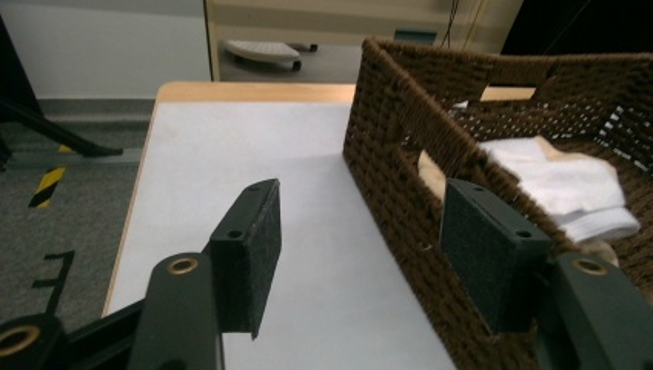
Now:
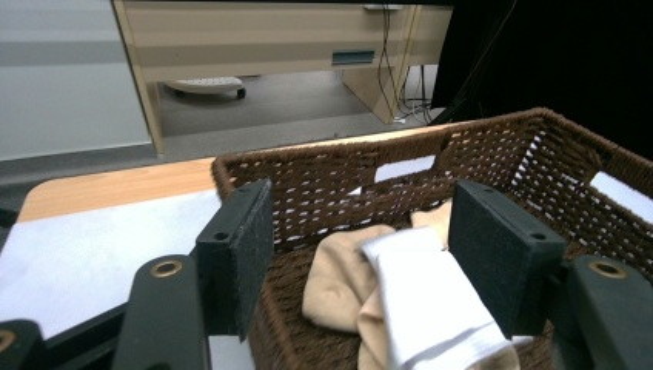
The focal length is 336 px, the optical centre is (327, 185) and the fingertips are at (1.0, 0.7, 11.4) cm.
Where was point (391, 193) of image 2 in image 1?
[493, 114]
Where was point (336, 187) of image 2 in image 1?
[449, 95]
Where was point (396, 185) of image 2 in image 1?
[498, 107]
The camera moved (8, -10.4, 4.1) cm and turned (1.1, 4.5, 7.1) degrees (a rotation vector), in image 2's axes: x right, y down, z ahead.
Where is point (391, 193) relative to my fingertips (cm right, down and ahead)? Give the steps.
In image 1: (493, 114)
Lens distortion: small
With the camera's turn undone = (493, 114) rotated by (-1.1, -4.5, -7.1) degrees = (452, 105)
Shift in y = 105 − 193 = -88 px
Pixels from centre = 105 − 185 = -80 px
Depth = (focal length × move down − pixels from centre × move ahead) / shift = (336 × (-10.4) − (-80) × 4.1) / (-88) = (-3494.4 − (-328)) / (-88) = -3166.4 / (-88) = 36.0 cm
Right of the camera ≈ 7.0 cm
Down from the camera ≈ 0.9 cm
Offset = (right, down, depth) − fingertips = (7.0, 0.9, 36.0) − (1.0, 0.7, 11.4) = (6.0, 0.2, 24.6) cm
If I closed now, would that point be between the fingertips? no
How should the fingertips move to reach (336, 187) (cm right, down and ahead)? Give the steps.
In image 1: (449, 95)
Lens distortion: small
With the camera's turn undone = (449, 95) rotated by (-1.1, -4.5, -7.1) degrees = (408, 92)
Shift in y = 92 − 187 = -95 px
Pixels from centre = 92 − 185 = -93 px
Depth = (focal length × move down − pixels from centre × move ahead) / shift = (336 × (-10.4) − (-93) × 4.1) / (-95) = (-3494.4 − (-381.3)) / (-95) = -3113.1 / (-95) = 32.8 cm
Right of the camera = (x − centre x) × depth / focal length = (336 − 327) × 32.8 / 336 = 0.9 cm
Down from the camera = (y − centre y) × depth / focal length = (187 − 185) × 32.8 / 336 = 0.2 cm
Offset = (right, down, depth) − fingertips = (0.9, 0.2, 32.8) − (1.0, 0.7, 11.4) = (-0.1, -0.5, 21.4) cm
If I closed now, would that point be between the fingertips? no
